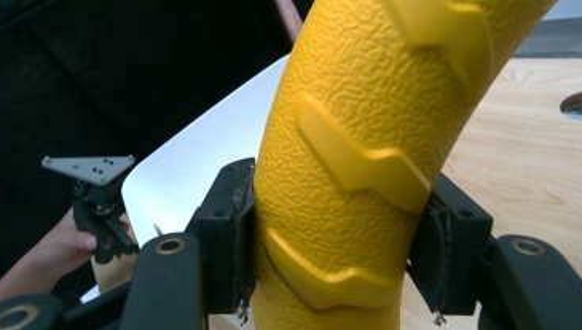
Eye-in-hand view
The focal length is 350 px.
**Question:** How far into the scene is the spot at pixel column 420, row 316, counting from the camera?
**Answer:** roughly 26.8cm

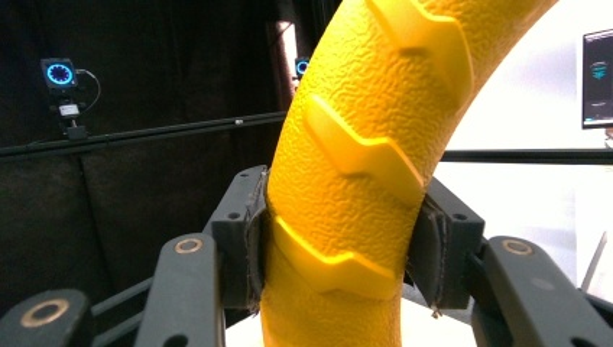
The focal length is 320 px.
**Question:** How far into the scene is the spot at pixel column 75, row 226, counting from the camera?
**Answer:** roughly 99.5cm

